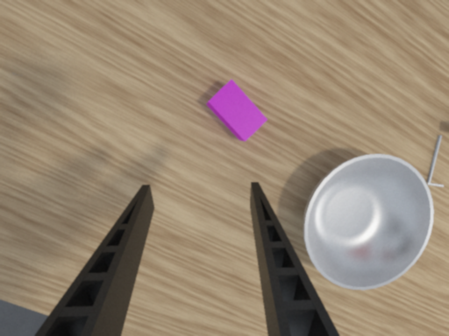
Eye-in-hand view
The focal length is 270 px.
[INFO] the hex key horizontal offset from tool tip: 9.4 inches to the right.
[INFO] remaining TCP advance to the block: 4.6 inches.
[INFO] jaw tip to the bowl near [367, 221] distance: 9.1 inches.
[INFO] fingertip-to-block lateral offset: 0.9 inches to the right.
[INFO] jaw tip to pixel [37, 94] distance: 7.5 inches.
[INFO] distance from fingertips to pixel [114, 34]: 7.2 inches.
